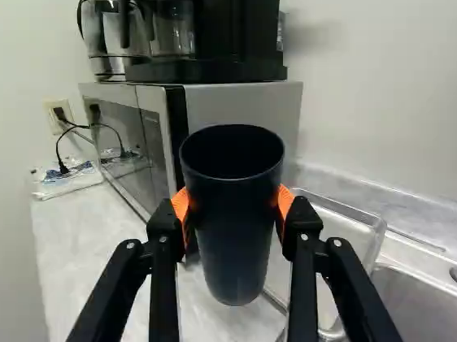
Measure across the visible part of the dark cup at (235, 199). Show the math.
True size ≈ 17.8 cm
Opposite edges: (235, 124), (237, 305)
Size in pixels = √((237 − 235)² + (305 − 124)²) = 181 px
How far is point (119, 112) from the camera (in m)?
0.363
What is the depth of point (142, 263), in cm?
11.5
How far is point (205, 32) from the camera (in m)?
0.385
